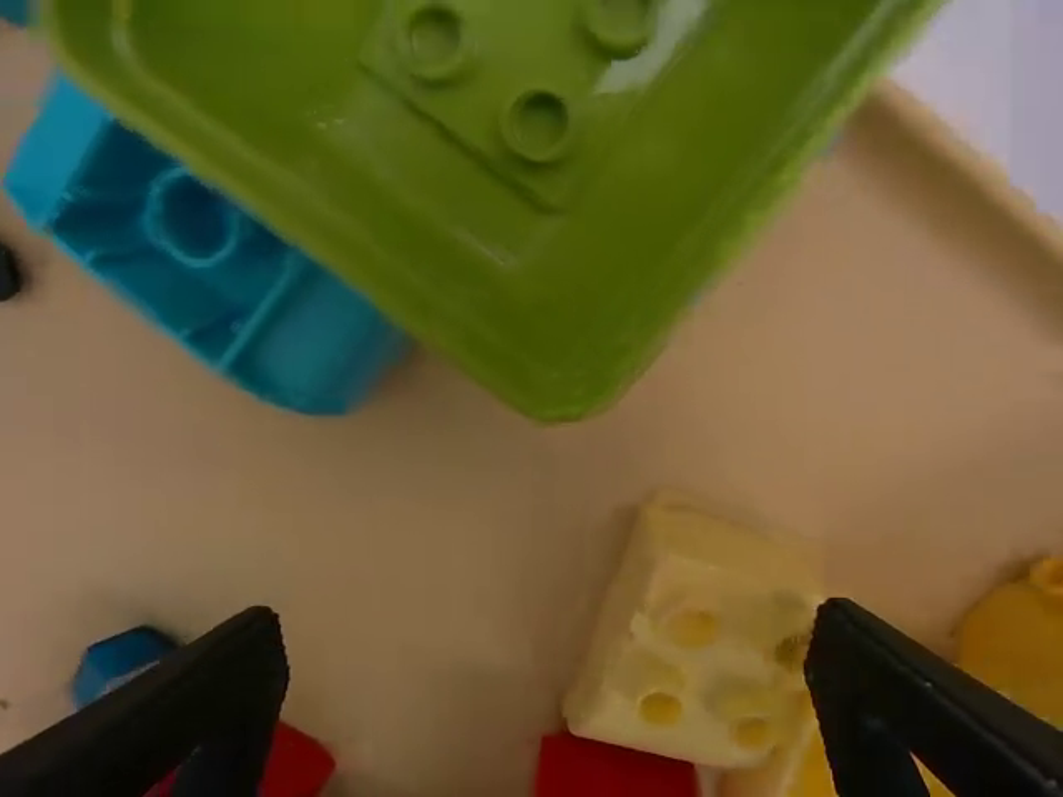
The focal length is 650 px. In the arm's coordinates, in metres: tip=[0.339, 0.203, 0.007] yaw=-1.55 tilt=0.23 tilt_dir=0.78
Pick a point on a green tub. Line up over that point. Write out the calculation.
Green tub: at (529, 175)
Going straight down, the gripper lands at: (575, 533)
Gap right in the picture ≈ -0.004 m
Gap up in the picture ≈ 0.064 m
Picture right, in the arm's axes = (cos(yaw), sin(yaw)) = (cos(-1.55), sin(-1.55)) = (0.021, -1.000)
Picture up, in the arm's axes = (-sin(yaw), cos(yaw)) = (1.000, 0.021)
Move = gap right * picture right + gap up * picture up = -0.004 * (0.021, -1.000) + 0.064 * (1.000, 0.021) = (0.064, 0.005) m
New position = tip + move = (0.339, 0.203) + (0.064, 0.005) = (0.403, 0.208) m
Length of the move = sqrt(0.064^2 + 0.005^2) = 0.064 m
Lined up before moving (within 0.02 m)? 0.064 >= 0.02, so no
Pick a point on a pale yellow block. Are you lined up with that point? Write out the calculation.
Pale yellow block: at (691, 671)
Going straight down, the gripper lands at: (575, 533)
Gap right in the picture ≈ 0.023 m
Gap up in the picture ≈ -0.015 m
Picture right, in the arm's axes = (cos(yaw), sin(yaw)) = (cos(-1.55), sin(-1.55)) = (0.021, -1.000)
Picture up, in the arm's axes = (-sin(yaw), cos(yaw)) = (1.000, 0.021)
Move = gap right * picture right + gap up * picture up = 0.023 * (0.021, -1.000) + (-0.015) * (1.000, 0.021) = (-0.015, -0.023) m
New position = tip + move = (0.339, 0.203) + (-0.015, -0.023) = (0.324, 0.180) m
Length of the move = sqrt((-0.015)^2 + (-0.023)^2) = 0.027 m
Lined up (within 0.02 m)? 0.027 >= 0.02, so no
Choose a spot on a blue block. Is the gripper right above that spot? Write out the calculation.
Blue block: at (241, 298)
Going straight down, the gripper lands at: (575, 533)
Gap right in the picture ≈ -0.047 m
Gap up in the picture ≈ 0.048 m
Picture right, in the arm's axes = (cos(yaw), sin(yaw)) = (cos(-1.55), sin(-1.55)) = (0.021, -1.000)
Picture up, in the arm's axes = (-sin(yaw), cos(yaw)) = (1.000, 0.021)
Move = gap right * picture right + gap up * picture up = -0.047 * (0.021, -1.000) + 0.048 * (1.000, 0.021) = (0.047, 0.048) m
New position = tip + move = (0.339, 0.203) + (0.047, 0.048) = (0.386, 0.251) m
Length of the move = sqrt(0.047^2 + 0.048^2) = 0.067 m
Lined up (within 0.02 m)? 0.067 >= 0.02, so no
